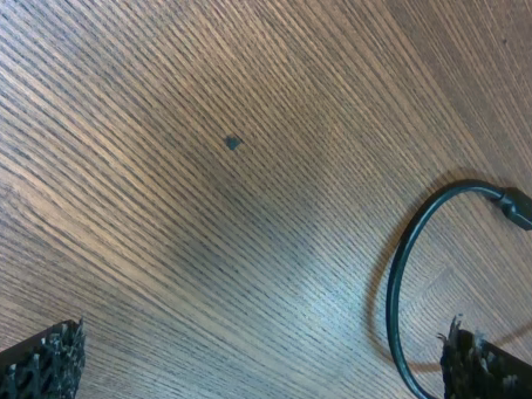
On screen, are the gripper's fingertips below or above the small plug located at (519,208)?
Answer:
below
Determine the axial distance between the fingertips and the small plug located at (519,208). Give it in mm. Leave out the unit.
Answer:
96
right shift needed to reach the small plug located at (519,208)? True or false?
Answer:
true
